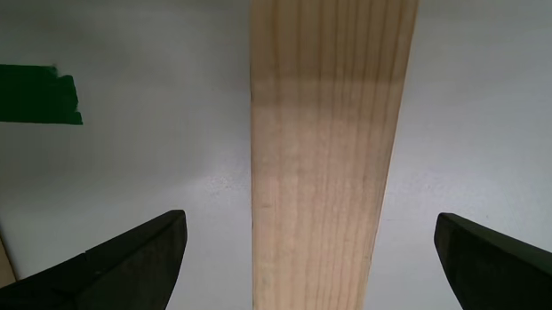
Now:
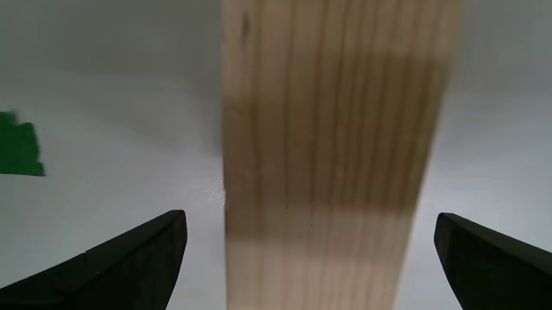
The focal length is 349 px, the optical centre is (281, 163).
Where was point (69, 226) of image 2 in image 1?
[104, 171]
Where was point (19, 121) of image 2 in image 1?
[59, 74]
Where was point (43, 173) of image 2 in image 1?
[81, 122]
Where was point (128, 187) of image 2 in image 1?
[155, 132]
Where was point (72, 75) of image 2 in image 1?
[105, 29]
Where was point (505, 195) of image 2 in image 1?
[492, 126]
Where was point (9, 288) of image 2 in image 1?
on the gripper
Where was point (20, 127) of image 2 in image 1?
[60, 80]
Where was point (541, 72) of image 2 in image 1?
[520, 7]
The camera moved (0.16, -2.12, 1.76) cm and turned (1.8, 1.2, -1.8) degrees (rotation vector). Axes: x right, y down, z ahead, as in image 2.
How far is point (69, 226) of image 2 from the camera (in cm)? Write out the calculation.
Match in image 1: (104, 171)
Lens distortion: small
Corrected for the turn = (104, 171) rotated by (-1.8, -1.2, 1.8) degrees = (94, 176)
Shift in y = 176 − 226 = -50 px
Pixels from centre = 176 − 163 = 13 px
Depth = (focal length × move down − pixels from centre × move ahead) ÷ shift = (349 × (-2.12) − 13 × 1.76) ÷ (-50) = (-739.88 − 22.88) ÷ (-50) = -762.76 ÷ (-50) = 15.3 cm
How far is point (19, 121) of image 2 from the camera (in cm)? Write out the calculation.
Match in image 1: (59, 74)
Lens distortion: small
Corrected for the turn = (59, 74) rotated by (-1.8, -1.2, 1.8) degrees = (53, 77)
Shift in y = 77 − 121 = -44 px
Pixels from centre = 77 − 163 = -86 px
Depth = (focal length × move down − pixels from centre × move ahead) ÷ shift = (349 × (-2.12) − (-86) × 1.76) ÷ (-44) = (-739.88 − (-151.36)) ÷ (-44) = -588.52 ÷ (-44) = 13.4 cm
